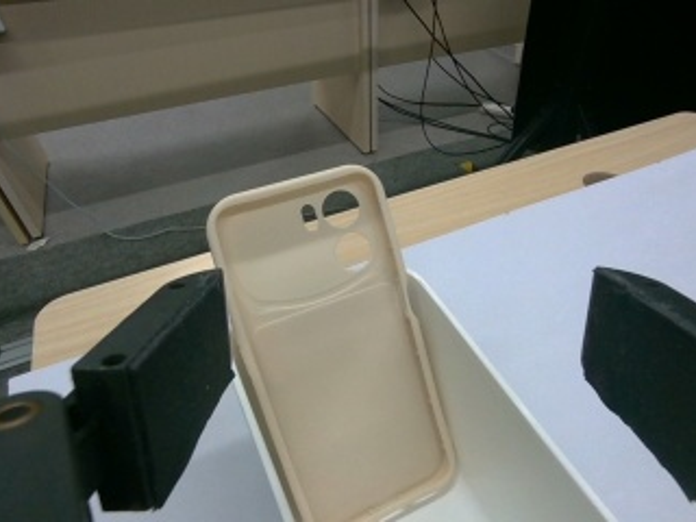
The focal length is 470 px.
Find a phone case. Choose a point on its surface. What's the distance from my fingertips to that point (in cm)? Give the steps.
Where the fingertips would meet: pixel (409, 292), depth ≈ 11.4 cm
Phone case: pixel (333, 364), depth ≈ 22.6 cm
Ahead = object depth - fingertip depth = 22.6 - 11.4 = 11.2 cm
Right of the fingertips ≈ -2.6 cm
Down from the fingertips ≈ 4.2 cm
Total distance = sqrt(ahead^2 + right^2 + down^2) = sqrt(11.2^2 + (-2.6)^2 + 4.2^2) = 12.2 cm
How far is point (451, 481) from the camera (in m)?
0.24
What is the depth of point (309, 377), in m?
0.22
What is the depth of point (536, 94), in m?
1.44
